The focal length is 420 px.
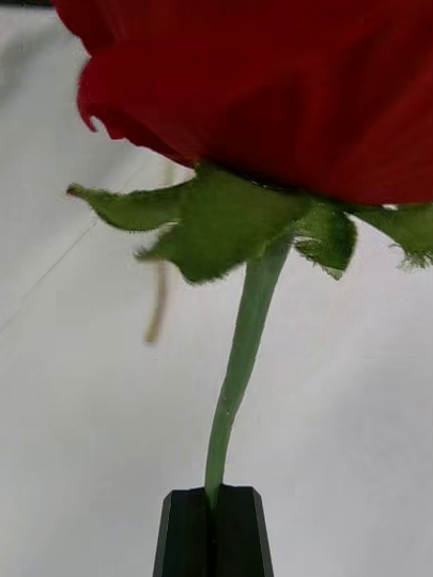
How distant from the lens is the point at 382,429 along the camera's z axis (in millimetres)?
233

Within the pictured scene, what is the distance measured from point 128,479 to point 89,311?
108 mm

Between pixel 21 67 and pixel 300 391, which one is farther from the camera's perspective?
pixel 21 67

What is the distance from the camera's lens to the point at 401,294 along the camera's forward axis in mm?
241

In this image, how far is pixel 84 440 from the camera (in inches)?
10.30

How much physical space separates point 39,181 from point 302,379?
221 millimetres

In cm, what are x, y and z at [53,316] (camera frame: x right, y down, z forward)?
(-10.8, 1.9, 27.6)

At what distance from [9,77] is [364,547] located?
1.271 ft

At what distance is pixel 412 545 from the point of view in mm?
224

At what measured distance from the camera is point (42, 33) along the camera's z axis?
306 mm

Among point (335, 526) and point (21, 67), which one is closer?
point (335, 526)

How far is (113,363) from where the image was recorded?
0.27 meters

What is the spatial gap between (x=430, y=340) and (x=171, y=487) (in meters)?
0.17

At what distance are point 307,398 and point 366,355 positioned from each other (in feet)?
0.14

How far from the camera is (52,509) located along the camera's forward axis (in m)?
0.26

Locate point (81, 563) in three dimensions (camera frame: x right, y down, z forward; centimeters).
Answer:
(-8.3, 17.0, 25.2)

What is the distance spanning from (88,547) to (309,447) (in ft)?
0.49

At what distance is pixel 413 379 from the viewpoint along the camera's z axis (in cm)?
23.4

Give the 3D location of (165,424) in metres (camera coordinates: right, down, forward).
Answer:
(-0.031, 0.083, 0.254)

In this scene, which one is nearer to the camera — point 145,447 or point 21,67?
point 145,447

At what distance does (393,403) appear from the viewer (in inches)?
9.22

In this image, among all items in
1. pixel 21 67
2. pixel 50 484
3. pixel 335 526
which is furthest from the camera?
pixel 21 67

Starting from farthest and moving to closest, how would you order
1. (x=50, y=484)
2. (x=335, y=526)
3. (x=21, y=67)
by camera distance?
(x=21, y=67) > (x=50, y=484) > (x=335, y=526)
